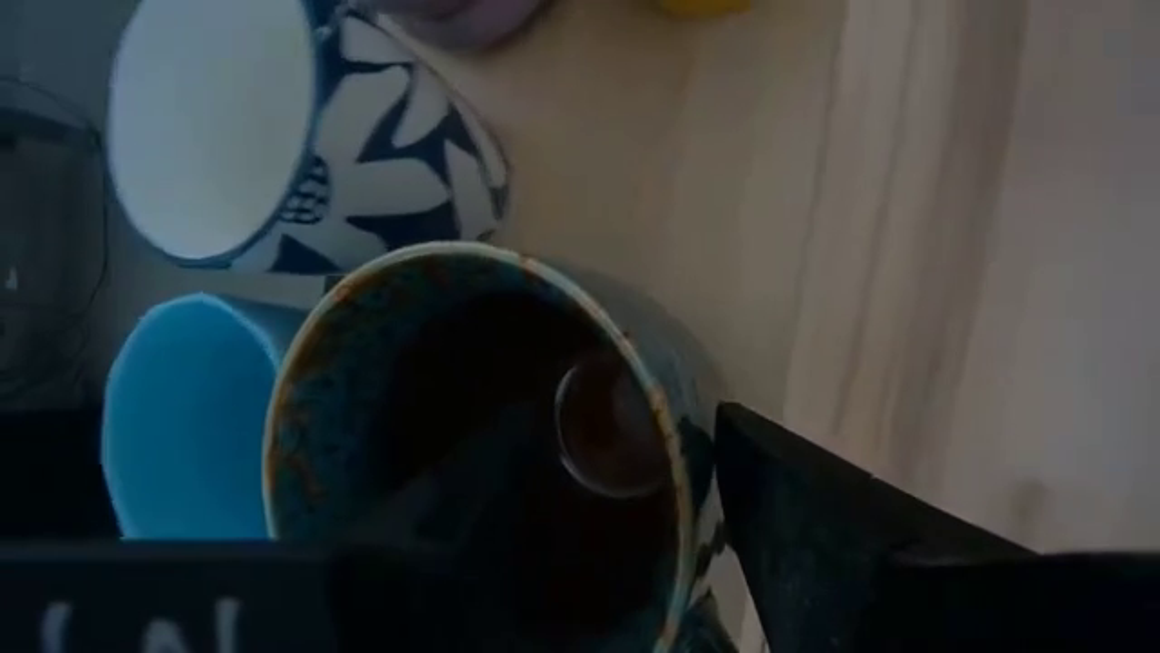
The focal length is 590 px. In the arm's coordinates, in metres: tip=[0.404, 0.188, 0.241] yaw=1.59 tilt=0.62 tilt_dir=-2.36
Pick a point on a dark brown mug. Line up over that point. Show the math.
Dark brown mug: pixel (490, 452)
Where the gripper would land: (797, 399)
Offset right in the image ~ -0.008 m
Offset up in the image ~ -0.001 m
Image right, in the arm's axes = (cos(yaw), sin(yaw)) = (cos(1.59), sin(1.59)) = (-0.019, 1.000)
Image up, in the arm's axes = (-sin(yaw), cos(yaw)) = (-1.000, -0.019)
Move = offset right * image right + offset up * image up = -0.008 * (-0.019, 1.000) + (-0.001) * (-1.000, -0.019) = (0.001, -0.008) m
Goal = tip + move = (0.404, 0.188) + (0.001, -0.008) = (0.405, 0.180) m
Distance to move = sqrt(0.001**2 + (-0.008)**2) = 0.008 m
Lined up to begin with (within 0.02 m)? 0.008 < 0.02, so yes
